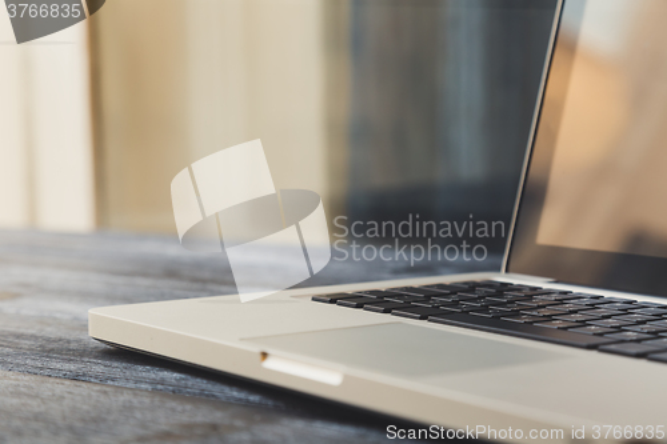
Depth estimate for the black keyboard key @ (522, 330), please. Answer in centimetres.
Answer: Roughly 40.4 cm
